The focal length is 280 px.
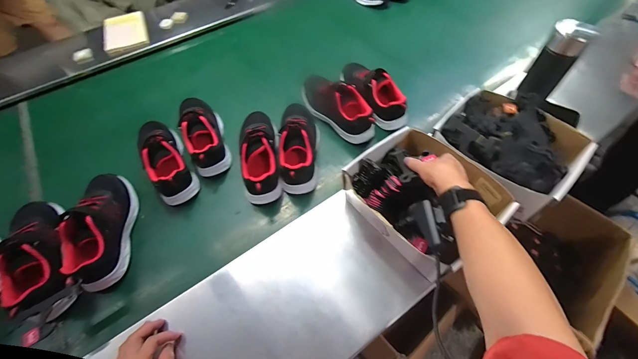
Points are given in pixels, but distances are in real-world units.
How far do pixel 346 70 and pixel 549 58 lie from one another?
447mm

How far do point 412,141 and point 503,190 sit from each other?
7.39 inches

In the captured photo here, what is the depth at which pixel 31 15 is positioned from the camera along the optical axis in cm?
133.8

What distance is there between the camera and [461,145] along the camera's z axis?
551 millimetres

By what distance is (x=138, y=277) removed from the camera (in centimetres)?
51.4

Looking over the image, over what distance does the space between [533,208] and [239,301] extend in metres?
0.533

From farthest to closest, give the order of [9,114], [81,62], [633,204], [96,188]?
[633,204] → [81,62] → [9,114] → [96,188]

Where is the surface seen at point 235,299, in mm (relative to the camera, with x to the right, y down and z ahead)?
(-144, 205, 479)

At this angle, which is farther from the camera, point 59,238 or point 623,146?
point 623,146

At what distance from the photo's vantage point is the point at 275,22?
1055mm

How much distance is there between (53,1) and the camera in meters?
1.388

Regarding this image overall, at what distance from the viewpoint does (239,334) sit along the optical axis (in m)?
0.452

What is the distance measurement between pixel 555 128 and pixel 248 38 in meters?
0.947

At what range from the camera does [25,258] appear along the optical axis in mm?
483

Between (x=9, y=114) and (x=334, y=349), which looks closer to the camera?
(x=334, y=349)

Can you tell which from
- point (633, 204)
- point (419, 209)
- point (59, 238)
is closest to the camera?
point (419, 209)

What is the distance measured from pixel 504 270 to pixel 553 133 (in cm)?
43.9

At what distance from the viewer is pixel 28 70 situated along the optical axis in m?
0.918

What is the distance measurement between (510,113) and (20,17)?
201.9cm

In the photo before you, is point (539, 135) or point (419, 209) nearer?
point (419, 209)

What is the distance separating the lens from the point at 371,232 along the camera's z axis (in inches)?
20.65

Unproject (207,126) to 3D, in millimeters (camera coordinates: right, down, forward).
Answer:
(-248, -118, 624)

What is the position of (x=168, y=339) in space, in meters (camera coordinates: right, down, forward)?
(-0.228, 0.241, 0.424)
